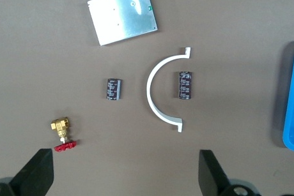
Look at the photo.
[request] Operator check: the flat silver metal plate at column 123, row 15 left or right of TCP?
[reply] left
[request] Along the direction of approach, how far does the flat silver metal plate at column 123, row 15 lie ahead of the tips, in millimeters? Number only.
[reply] 383
